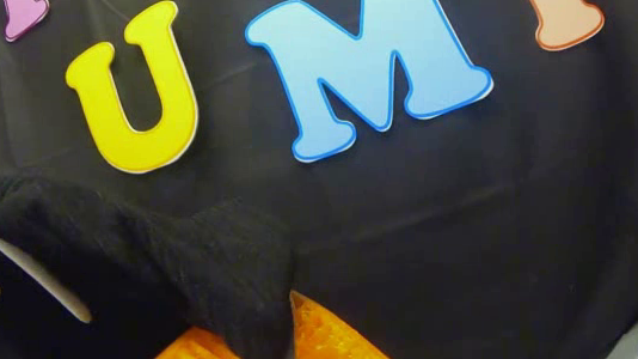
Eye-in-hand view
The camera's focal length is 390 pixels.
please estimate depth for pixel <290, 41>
21.5 inches.
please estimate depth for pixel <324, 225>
22.3 inches.
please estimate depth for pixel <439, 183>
21.3 inches.
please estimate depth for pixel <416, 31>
20.1 inches.
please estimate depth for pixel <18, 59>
24.4 inches.
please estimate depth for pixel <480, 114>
20.3 inches.
